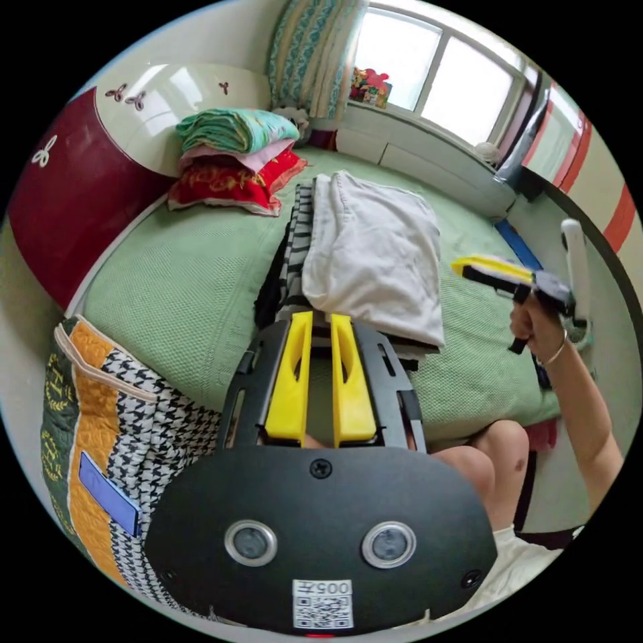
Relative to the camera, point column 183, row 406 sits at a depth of 11.2 inches.
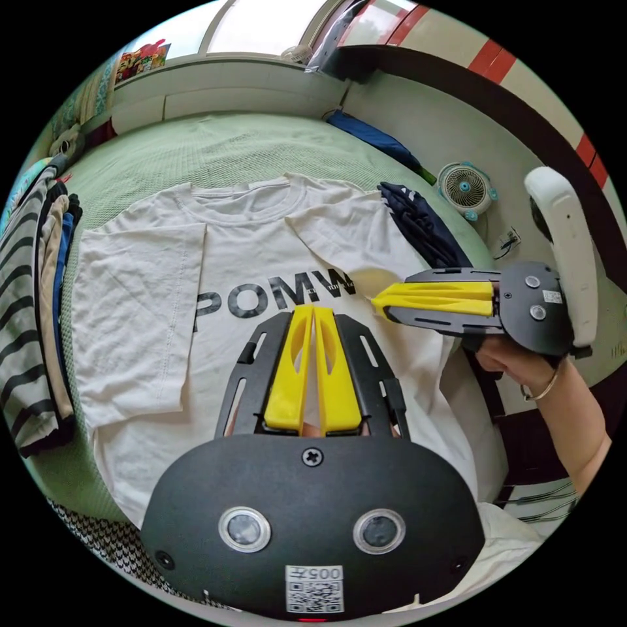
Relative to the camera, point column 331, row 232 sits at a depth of 10.5 inches.
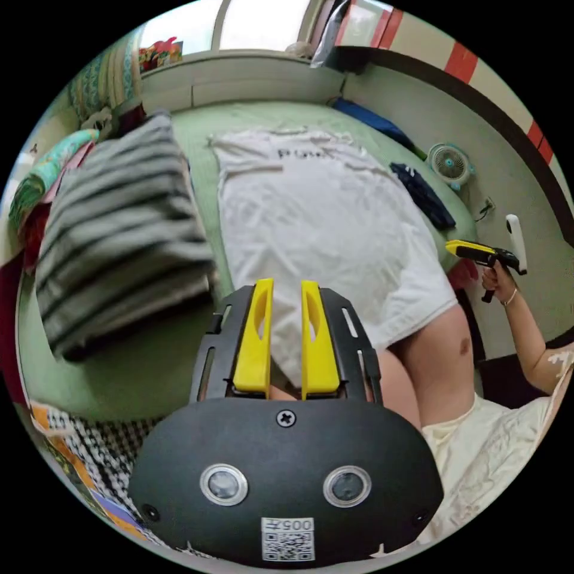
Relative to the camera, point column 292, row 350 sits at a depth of 9.3 inches.
